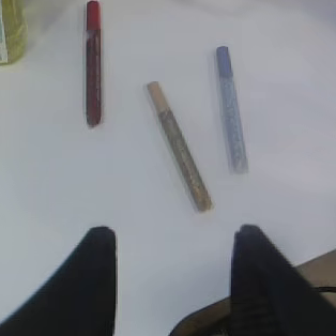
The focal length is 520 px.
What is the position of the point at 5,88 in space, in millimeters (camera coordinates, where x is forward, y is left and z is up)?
(474, 147, 72)

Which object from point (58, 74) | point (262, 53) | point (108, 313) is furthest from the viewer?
point (262, 53)

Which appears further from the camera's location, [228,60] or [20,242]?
[228,60]

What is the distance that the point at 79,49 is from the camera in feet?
1.635

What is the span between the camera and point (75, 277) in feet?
0.311

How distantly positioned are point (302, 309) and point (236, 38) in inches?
18.77

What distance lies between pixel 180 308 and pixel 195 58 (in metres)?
0.236

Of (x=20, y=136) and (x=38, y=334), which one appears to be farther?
(x=20, y=136)

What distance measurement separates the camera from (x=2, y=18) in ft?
1.335

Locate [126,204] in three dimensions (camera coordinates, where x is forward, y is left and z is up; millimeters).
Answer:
(464, 36, -32)

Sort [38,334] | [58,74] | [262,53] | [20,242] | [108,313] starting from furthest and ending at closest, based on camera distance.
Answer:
[262,53], [58,74], [20,242], [108,313], [38,334]

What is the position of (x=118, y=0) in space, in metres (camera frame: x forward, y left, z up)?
(0.522, 0.051, 0.170)

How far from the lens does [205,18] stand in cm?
53.4

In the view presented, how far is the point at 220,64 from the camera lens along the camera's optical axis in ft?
1.694

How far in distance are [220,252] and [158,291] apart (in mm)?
63

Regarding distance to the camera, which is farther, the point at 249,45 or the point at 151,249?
the point at 249,45

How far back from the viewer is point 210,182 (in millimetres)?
483

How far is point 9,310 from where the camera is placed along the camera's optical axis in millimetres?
423

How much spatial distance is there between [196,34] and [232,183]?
6.21 inches

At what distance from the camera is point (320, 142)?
20.29 inches

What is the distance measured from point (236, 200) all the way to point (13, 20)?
0.249 meters

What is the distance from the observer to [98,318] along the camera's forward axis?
97 mm
